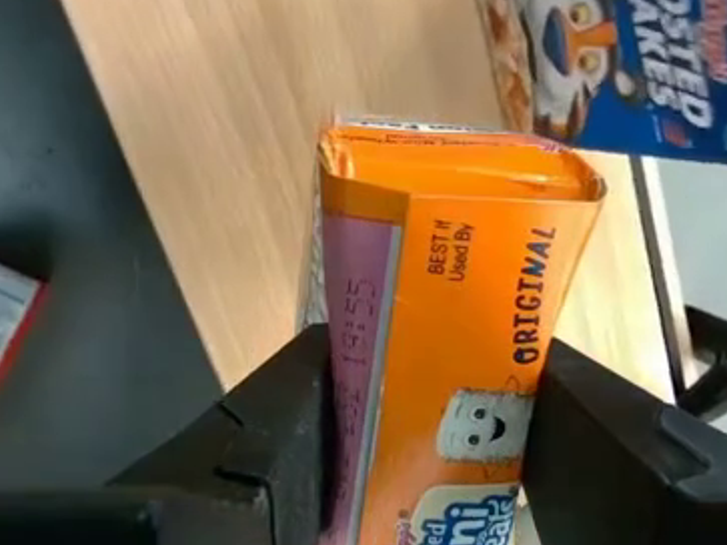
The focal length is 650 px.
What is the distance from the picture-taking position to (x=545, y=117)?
0.230 metres

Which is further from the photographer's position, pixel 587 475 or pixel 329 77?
pixel 329 77

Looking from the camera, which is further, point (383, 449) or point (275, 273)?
point (275, 273)

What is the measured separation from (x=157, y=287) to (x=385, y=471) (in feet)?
0.691

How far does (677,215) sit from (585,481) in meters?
1.500

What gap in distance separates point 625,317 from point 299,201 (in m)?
0.164

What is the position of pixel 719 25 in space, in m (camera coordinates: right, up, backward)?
(0.085, 0.059, -0.151)

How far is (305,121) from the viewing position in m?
0.236

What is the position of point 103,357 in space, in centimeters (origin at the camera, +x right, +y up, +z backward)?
(-10.9, -3.5, -27.6)

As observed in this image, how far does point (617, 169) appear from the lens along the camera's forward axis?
0.281 meters

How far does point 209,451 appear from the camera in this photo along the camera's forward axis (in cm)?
6.6

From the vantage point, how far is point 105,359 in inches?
10.91

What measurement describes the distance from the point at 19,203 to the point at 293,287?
11.2 cm

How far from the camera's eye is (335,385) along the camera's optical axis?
0.088m

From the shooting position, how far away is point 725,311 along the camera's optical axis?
1.520m

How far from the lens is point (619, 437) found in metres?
0.068

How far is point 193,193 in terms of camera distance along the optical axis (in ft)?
0.757

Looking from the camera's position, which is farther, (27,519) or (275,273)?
(275,273)

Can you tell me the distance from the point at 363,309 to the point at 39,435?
9.65 inches

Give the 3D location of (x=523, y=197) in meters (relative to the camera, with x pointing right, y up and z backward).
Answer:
(0.019, 0.009, -0.078)

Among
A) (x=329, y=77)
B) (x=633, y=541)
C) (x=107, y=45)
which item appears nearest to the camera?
(x=633, y=541)

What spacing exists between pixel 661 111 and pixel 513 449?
130 mm

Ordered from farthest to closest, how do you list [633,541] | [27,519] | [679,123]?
[679,123] > [633,541] > [27,519]
